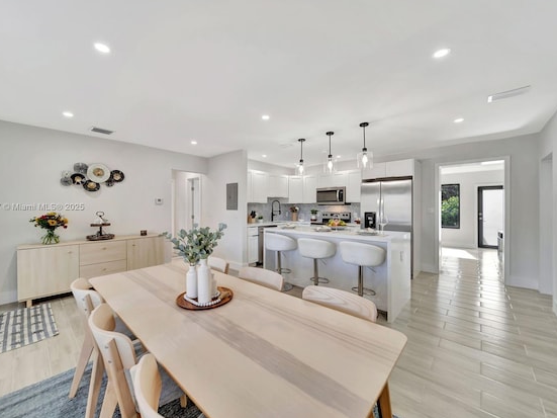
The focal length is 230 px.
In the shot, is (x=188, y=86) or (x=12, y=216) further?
(x=12, y=216)

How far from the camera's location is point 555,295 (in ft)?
9.43

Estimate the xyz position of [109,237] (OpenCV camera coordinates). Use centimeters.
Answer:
(-277, 46, 381)

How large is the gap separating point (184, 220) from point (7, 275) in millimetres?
3721

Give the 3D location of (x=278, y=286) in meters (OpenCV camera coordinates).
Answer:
(0.00, 0.60, 1.79)

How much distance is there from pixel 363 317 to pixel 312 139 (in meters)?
3.27

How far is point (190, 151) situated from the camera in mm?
4937

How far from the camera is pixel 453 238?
24.9ft

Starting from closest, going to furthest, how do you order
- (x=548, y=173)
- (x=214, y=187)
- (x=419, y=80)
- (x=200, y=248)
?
(x=200, y=248) → (x=419, y=80) → (x=548, y=173) → (x=214, y=187)

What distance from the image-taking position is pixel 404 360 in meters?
2.01

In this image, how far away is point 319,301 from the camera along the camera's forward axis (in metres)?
1.49

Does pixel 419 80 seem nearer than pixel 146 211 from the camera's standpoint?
Yes

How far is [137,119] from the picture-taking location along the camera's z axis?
315cm

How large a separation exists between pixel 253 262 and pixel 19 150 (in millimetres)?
4157

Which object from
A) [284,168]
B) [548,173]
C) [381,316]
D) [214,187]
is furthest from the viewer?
[284,168]

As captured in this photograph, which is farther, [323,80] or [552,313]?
[552,313]

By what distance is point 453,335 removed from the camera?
2.40 metres

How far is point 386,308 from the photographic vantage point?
2853 mm

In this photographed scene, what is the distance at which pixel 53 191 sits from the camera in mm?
3544

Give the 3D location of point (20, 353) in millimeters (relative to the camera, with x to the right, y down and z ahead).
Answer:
(-2332, 1306, 2108)

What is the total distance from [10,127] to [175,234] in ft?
11.7

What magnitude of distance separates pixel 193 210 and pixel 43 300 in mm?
3669

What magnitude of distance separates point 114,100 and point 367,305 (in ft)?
10.4
